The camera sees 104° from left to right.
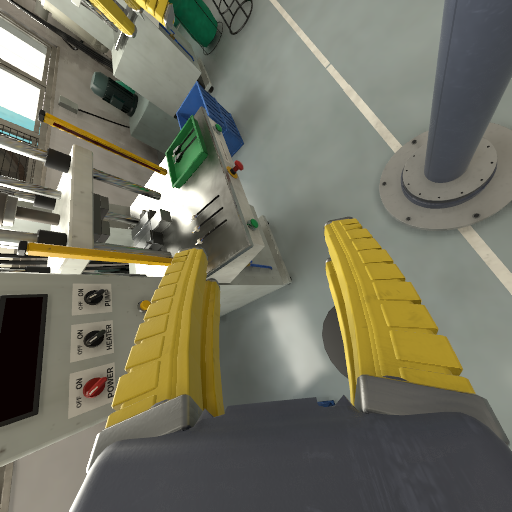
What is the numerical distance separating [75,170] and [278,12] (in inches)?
99.11

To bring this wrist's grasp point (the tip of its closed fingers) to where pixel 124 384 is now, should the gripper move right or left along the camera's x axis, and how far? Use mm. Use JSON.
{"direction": "left", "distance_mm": 51}

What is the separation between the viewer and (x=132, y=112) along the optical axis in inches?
100.80

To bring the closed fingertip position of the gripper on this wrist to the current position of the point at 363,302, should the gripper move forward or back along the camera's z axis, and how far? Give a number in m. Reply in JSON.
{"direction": "back", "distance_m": 0.074}

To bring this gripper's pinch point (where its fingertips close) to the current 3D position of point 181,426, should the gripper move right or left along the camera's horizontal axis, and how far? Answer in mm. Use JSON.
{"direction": "left", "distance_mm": 27}

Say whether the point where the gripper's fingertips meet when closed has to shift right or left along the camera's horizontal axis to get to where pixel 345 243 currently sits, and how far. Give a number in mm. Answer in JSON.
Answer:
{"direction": "right", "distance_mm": 39}

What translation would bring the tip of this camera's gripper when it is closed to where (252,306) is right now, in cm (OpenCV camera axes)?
(-3.8, 42.2, 152.6)

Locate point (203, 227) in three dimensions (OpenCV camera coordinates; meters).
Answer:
(-0.185, -0.100, 0.697)

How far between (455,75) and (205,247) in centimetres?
77.8

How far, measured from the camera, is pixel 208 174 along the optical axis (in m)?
0.715

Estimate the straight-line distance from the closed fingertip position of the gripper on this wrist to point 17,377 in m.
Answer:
0.414

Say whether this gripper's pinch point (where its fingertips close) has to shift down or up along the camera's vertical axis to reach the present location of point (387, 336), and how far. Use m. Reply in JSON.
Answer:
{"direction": "down", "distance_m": 0.020}

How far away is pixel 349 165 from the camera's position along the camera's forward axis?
4.322 ft

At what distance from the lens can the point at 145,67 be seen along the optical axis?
2.015 meters

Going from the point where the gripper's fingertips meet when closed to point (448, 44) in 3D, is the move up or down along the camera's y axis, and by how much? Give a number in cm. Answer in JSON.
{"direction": "up", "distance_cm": 45.4}

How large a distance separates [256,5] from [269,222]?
2.408 m

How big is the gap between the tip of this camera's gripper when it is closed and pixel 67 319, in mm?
419

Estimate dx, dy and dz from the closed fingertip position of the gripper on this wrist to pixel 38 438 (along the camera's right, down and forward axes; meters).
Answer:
(-0.311, 0.250, 0.129)

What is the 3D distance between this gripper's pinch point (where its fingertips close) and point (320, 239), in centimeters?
131.5

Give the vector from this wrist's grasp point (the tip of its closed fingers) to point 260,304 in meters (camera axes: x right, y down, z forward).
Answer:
(0.029, 0.393, 1.478)
